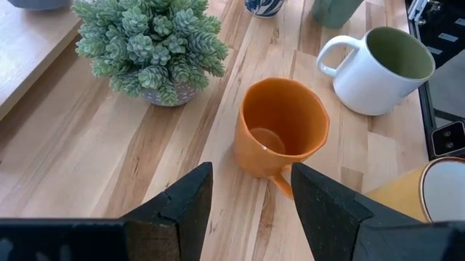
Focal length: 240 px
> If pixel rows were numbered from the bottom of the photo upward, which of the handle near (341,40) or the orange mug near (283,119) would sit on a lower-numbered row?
the orange mug
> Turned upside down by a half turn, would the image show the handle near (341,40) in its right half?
no
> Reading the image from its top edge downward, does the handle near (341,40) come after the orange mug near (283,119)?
no
